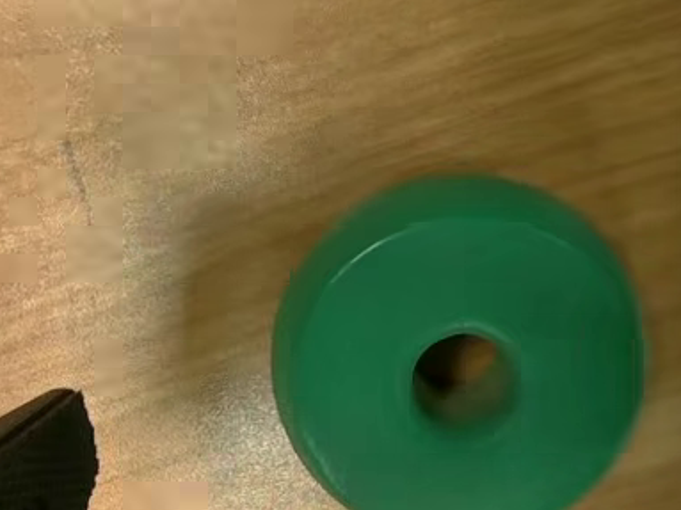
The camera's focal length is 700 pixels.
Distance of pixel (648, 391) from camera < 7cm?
no
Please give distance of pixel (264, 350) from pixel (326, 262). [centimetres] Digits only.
2.9
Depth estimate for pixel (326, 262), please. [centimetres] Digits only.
10.3
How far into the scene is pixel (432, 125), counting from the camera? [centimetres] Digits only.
11.2
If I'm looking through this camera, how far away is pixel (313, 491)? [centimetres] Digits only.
13.0
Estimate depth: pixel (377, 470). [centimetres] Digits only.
10.7
